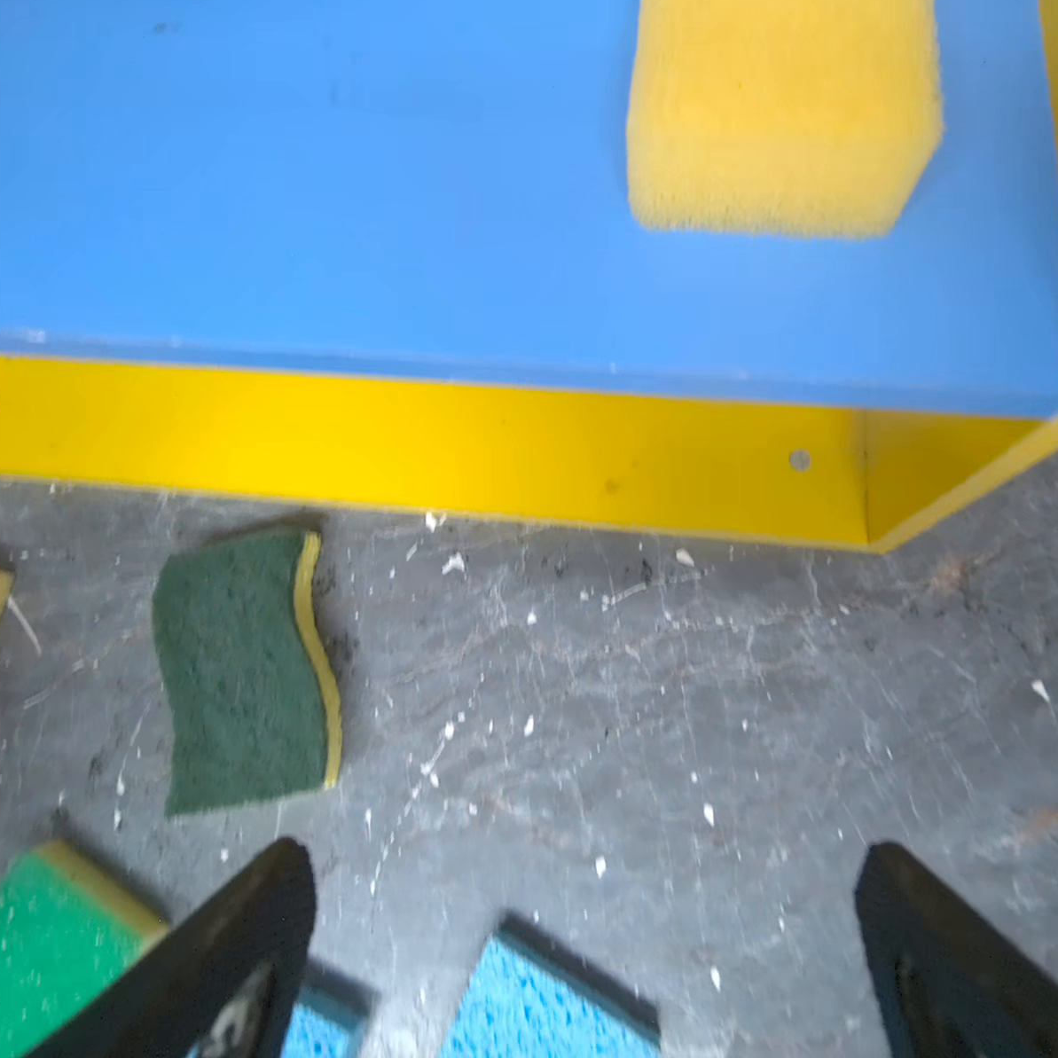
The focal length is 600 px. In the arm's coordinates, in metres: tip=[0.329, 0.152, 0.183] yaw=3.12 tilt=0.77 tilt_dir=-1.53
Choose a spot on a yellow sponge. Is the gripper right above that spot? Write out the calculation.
Yellow sponge: at (787, 121)
Going straight down, the gripper lands at: (623, 780)
Gap right in the image ~ 0.043 m
Gap up in the image ~ 0.145 m
Image right, in the arm's axes = (cos(yaw), sin(yaw)) = (cos(3.12), sin(3.12)) = (-1.000, 0.022)
Image up, in the arm's axes = (-sin(yaw), cos(yaw)) = (-0.022, -1.000)
Move = gap right * image right + gap up * image up = 0.043 * (-1.000, 0.022) + 0.145 * (-0.022, -1.000) = (-0.046, -0.144) m
Goal = tip + move = (0.329, 0.152) + (-0.046, -0.144) = (0.283, 0.008) m
Distance to move = sqrt((-0.046)**2 + (-0.144)**2) = 0.151 m
Lined up (within 0.02 m)? 0.151 >= 0.02, so no
